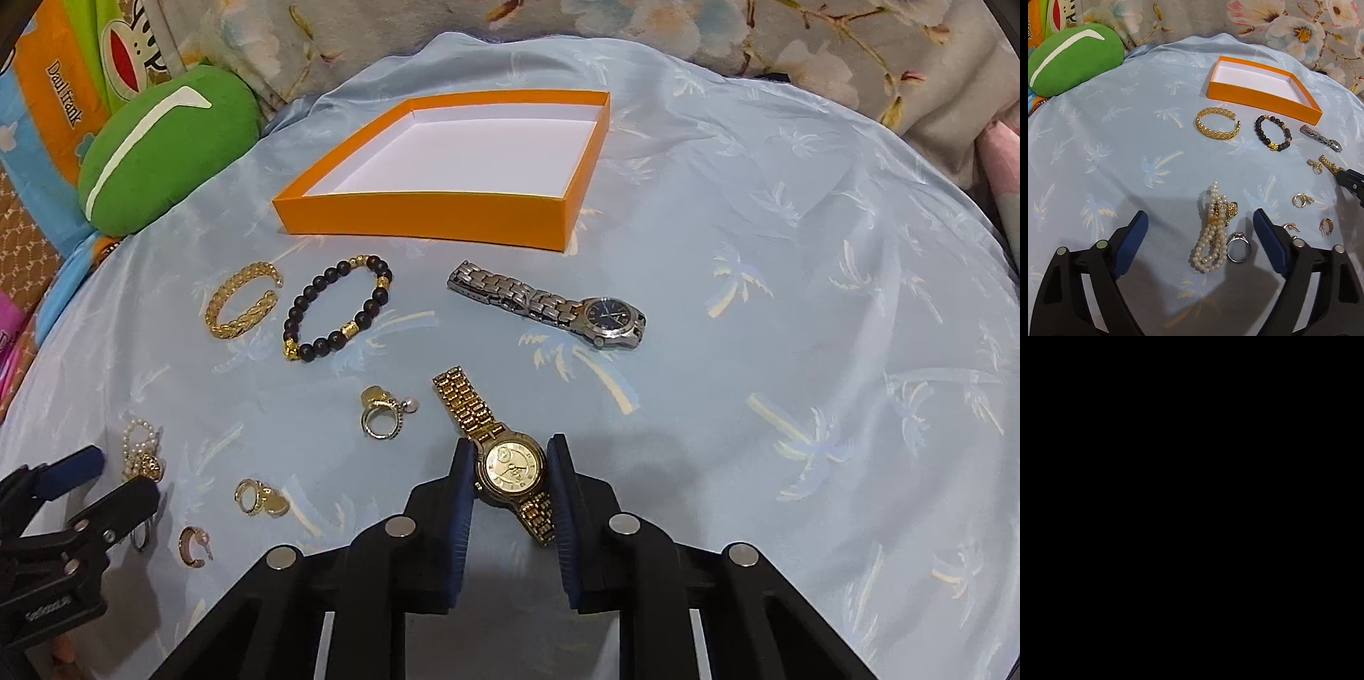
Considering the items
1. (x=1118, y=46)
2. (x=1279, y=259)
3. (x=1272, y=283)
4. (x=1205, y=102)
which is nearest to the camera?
(x=1279, y=259)

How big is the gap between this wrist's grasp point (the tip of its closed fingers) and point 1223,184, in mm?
32

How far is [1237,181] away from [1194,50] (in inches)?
17.04

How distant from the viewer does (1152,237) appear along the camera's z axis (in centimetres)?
11.1

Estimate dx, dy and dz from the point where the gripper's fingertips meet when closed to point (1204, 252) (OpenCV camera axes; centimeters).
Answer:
(0.3, 2.8, -2.5)

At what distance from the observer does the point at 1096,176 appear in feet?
0.465

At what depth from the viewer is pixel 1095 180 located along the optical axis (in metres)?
0.139

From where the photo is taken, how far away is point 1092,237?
10.4 centimetres

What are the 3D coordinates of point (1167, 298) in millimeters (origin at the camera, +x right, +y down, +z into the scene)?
(-21, 92, 83)

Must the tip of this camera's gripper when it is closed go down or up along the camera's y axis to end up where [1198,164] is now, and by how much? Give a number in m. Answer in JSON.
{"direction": "up", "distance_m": 0.038}

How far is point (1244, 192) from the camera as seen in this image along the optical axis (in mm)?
139

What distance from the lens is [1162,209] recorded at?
0.126 m

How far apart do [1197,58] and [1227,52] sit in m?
0.094

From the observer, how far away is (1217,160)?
6.35 inches

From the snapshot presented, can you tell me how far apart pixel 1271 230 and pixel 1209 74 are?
0.340 metres

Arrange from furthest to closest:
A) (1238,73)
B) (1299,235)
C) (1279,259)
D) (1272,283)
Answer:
(1238,73) → (1299,235) → (1272,283) → (1279,259)

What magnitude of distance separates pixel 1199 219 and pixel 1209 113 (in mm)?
150

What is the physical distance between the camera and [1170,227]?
117 mm

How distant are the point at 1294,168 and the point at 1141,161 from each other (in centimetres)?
17.0

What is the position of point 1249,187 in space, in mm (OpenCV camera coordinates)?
(50, 18, 142)

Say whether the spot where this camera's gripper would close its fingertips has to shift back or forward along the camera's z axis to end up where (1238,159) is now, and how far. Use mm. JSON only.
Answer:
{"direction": "forward", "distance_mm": 33}

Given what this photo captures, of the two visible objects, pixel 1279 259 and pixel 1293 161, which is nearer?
pixel 1279 259

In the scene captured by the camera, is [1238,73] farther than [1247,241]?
Yes

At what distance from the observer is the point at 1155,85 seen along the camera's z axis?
26.6cm

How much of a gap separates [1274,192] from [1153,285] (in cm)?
13.2

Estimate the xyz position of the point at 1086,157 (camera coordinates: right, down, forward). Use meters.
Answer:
(-0.130, -0.012, 0.155)
